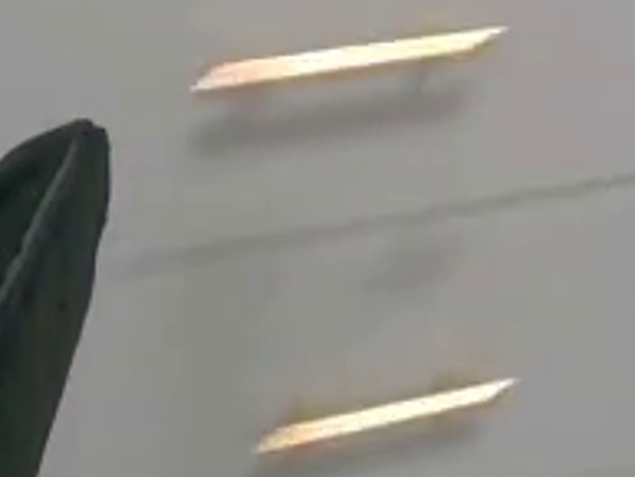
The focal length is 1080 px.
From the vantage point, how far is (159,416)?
65.5cm

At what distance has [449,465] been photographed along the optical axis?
718mm

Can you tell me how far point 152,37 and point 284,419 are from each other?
257 millimetres

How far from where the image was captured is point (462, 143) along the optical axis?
23.64 inches

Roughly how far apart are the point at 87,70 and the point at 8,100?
0.041 metres

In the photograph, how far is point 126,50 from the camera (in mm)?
542

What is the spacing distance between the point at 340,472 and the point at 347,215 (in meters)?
0.188

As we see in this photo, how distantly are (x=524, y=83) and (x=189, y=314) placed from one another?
0.229 meters

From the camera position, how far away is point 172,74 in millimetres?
552

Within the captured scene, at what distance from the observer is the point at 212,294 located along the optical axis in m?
0.620

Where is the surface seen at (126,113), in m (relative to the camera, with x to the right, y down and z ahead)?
(-0.095, -0.064, 0.558)

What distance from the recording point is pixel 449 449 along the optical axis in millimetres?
712

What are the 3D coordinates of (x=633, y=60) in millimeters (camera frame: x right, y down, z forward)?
(180, -101, 592)

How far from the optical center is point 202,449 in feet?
2.208
